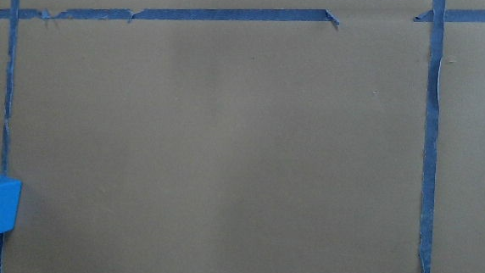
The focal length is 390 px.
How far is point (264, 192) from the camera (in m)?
0.338
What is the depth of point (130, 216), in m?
0.360
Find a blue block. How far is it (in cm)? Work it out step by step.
Position in the image: (8, 204)
Edge pixels: (11, 178), (11, 230)
Size in pixels = 230 − 178 = 52 px
Actual size ≈ 5.1 cm
Distance = focal length × actual size / size in pixels = 390 × 5.1 / 52 = 38.2 cm
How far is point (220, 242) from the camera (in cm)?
34.4
